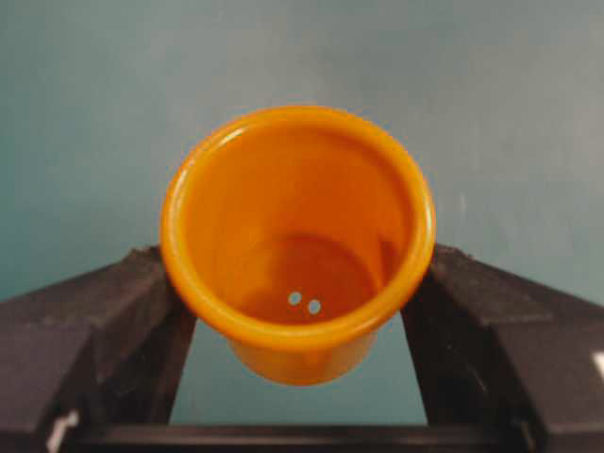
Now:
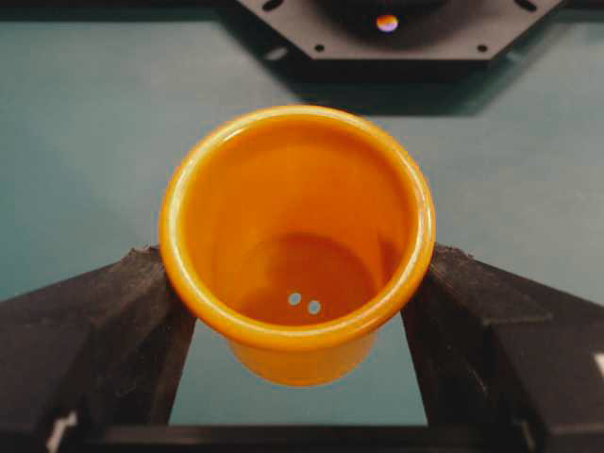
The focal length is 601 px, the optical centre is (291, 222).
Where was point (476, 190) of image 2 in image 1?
[444, 51]
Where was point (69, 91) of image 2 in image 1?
out of view
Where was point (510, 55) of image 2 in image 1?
out of view
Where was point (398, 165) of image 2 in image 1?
moved
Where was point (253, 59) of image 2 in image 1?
out of view
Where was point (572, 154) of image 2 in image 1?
[525, 23]
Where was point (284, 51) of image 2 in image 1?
out of view
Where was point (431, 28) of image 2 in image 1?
out of view
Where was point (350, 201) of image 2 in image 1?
moved
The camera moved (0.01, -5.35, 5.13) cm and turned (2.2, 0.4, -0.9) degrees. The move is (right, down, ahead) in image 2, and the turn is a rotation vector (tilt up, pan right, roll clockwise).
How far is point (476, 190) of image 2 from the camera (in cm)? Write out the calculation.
Match in image 1: (444, 51)
Lens distortion: small
With the camera's turn undone = (444, 51) rotated by (-2.2, -0.4, 0.9) degrees = (440, 78)
Shift in y = 78 − 190 = -112 px
Pixels from centre = 78 − 222 = -144 px
Depth = (focal length × move down − pixels from centre × move ahead) ÷ shift = (601 × (-5.35) − (-144) × 5.13) ÷ (-112) = (-3215.35 − (-738.72)) ÷ (-112) = -2476.63 ÷ (-112) = 22.1 cm
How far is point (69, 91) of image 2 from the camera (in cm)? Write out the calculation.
Match in image 1: out of view, so can't triangulate
Depth by eye ≈ 26.2 cm
